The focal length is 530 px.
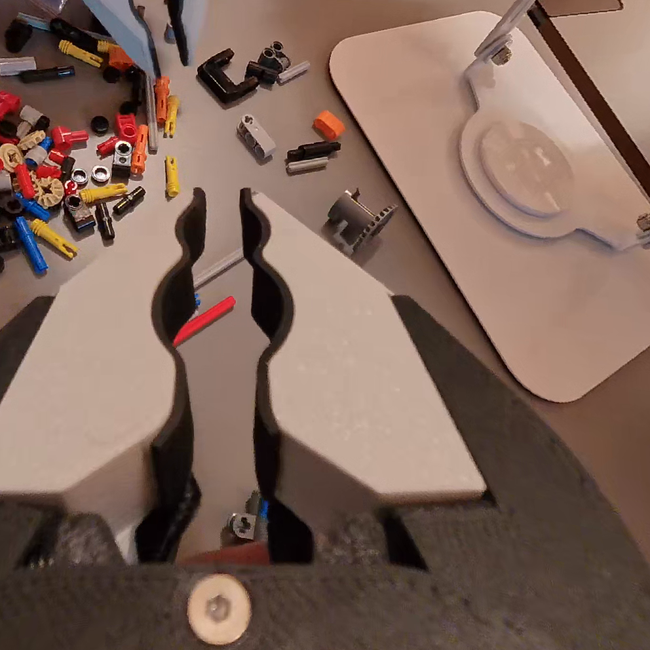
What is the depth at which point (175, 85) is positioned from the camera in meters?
0.240

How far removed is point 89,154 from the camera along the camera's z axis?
0.212m

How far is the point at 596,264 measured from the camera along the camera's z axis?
1.084 ft

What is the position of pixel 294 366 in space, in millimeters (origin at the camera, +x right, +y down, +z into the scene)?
(-6, 5, 83)

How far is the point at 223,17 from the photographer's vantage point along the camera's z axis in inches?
10.44

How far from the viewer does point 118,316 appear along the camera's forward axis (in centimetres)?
8.4

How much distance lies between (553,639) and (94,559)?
0.151ft

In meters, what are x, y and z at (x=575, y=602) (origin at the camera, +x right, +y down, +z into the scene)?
(0.024, 0.027, 0.065)

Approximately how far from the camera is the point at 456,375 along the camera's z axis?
0.087 metres

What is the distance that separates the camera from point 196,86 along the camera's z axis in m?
0.246

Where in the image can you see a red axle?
(206, 316)

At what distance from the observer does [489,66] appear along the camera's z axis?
1.096 feet
